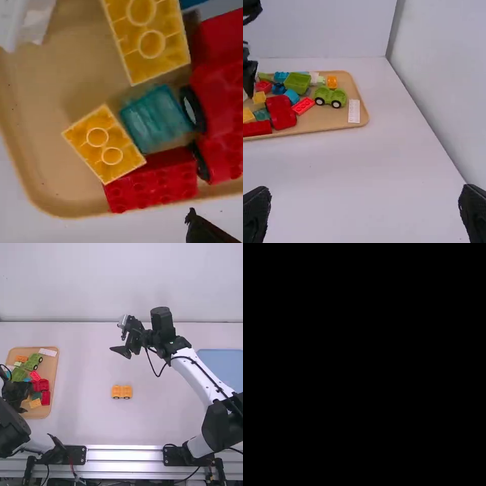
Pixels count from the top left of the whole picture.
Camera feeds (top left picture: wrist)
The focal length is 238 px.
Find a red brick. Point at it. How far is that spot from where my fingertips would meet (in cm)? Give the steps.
Where the fingertips would meet: at (91, 230), depth ≈ 9.5 cm
Red brick: at (152, 181), depth ≈ 16.2 cm
Ahead = object depth - fingertip depth = 16.2 - 9.5 = 6.7 cm
Right of the fingertips ≈ 4.2 cm
Down from the fingertips ≈ -0.9 cm
Distance = sqrt(ahead^2 + right^2 + down^2) = sqrt(6.7^2 + 4.2^2 + (-0.9)^2) = 8.0 cm
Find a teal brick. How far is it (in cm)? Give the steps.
Pixel: (156, 119)
Edge pixels: (128, 133), (179, 104)
Apparent span = sqrt((179 - 128)^2 + (133 - 104)^2) = 59 px
True span ≈ 3.4 cm
Distance = focal length * true span / apparent span = 238 * 3.4 / 59 = 13.7 cm
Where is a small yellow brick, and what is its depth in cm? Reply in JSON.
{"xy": [104, 144], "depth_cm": 14.7}
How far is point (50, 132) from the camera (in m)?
0.165
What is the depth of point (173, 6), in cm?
10.9
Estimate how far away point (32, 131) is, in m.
0.165
